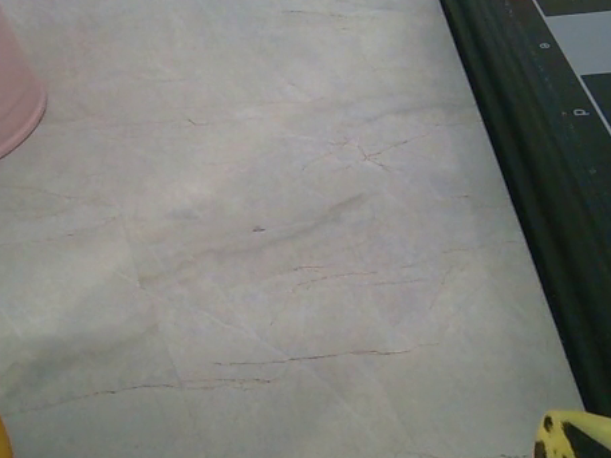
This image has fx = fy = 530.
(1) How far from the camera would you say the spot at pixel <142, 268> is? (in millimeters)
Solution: About 200 mm from the camera.
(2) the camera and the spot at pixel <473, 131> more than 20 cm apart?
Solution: Yep
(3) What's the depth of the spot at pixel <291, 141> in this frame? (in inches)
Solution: About 9.5 in from the camera.
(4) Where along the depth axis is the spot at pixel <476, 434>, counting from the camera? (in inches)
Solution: That's 6.1 in.
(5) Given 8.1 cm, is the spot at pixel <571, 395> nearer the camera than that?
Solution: Nope
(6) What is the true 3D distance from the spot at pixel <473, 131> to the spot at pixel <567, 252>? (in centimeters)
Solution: I'd say 8.4 cm.
